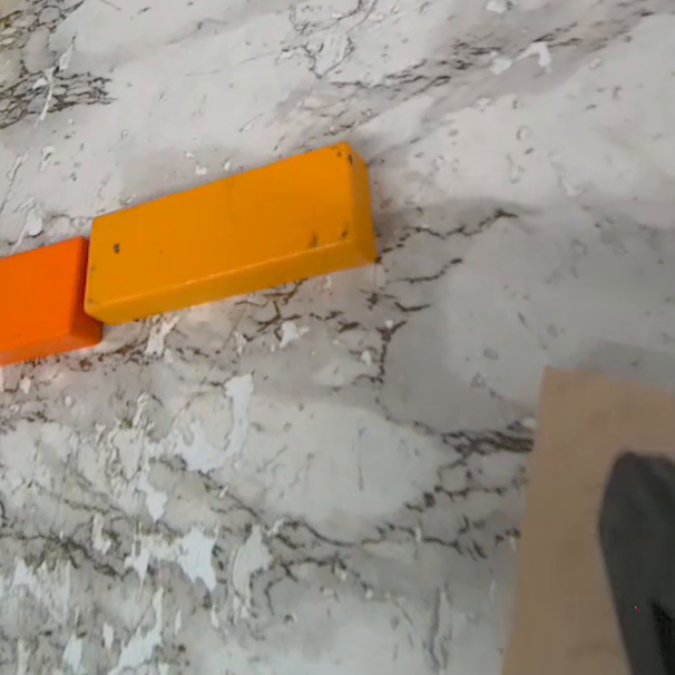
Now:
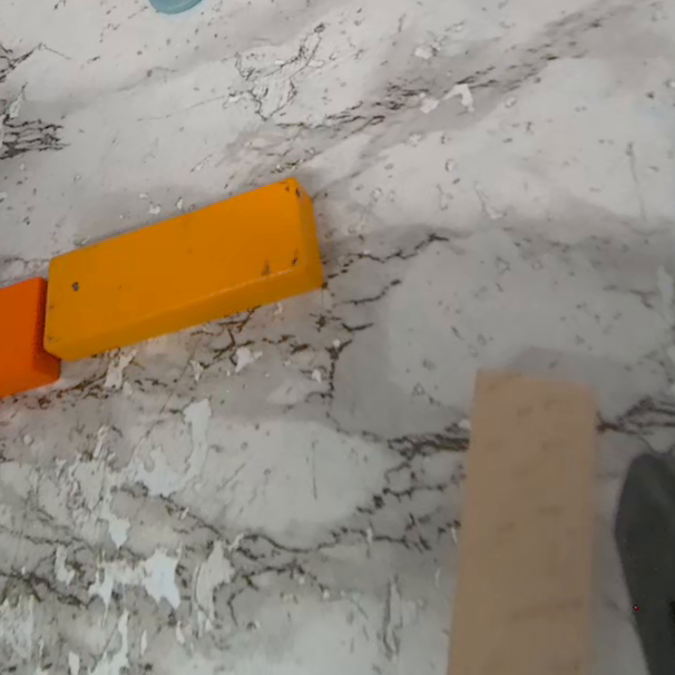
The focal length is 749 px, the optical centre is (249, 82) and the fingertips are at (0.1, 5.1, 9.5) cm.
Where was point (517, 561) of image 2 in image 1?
[582, 585]
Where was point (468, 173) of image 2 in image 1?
[543, 142]
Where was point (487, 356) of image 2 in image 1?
[557, 350]
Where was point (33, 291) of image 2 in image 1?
[75, 250]
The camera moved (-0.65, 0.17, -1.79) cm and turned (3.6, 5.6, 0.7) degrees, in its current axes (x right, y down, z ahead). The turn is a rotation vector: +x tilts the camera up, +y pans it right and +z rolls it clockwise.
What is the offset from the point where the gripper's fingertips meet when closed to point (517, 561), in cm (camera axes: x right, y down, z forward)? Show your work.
Same point in image 1: (582, 585)
Lens distortion: small
Corrected for the turn = (582, 585) rotated by (-3.6, -5.6, -0.7) degrees = (517, 631)
Parallax in y = 631 - 561 = 70 px
Pixels from centre = 631 - 82 = 549 px
Depth = (focal length * move down - pixels from centre * move ahead) / parallax = (749 * 0.17 - 549 * (-1.79)) / 70 = (127.33 - (-982.71)) / 70 = 1110.04 / 70 = 15.9 cm
Right of the camera: about 5.7 cm
Down from the camera: about 9.5 cm
Offset = (right, down, depth) - fingertips = (5.7, 9.5, 15.9) - (0.1, 5.1, 9.5) = (5.6, 4.4, 6.4) cm
Is that point where the fingertips would close? no
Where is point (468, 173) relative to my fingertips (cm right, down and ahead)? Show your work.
Same point in image 1: (543, 142)
Lens distortion: small, but non-square pixels can throw off triangulation
Estimated depth: about 21.3 cm
Right of the camera: about 6.2 cm
Down from the camera: about 2.4 cm
Offset = (right, down, depth) - fingertips = (6.2, 2.4, 21.3) - (0.1, 5.1, 9.5) = (6.1, -2.7, 11.8) cm
Is that point where the fingertips would close? no
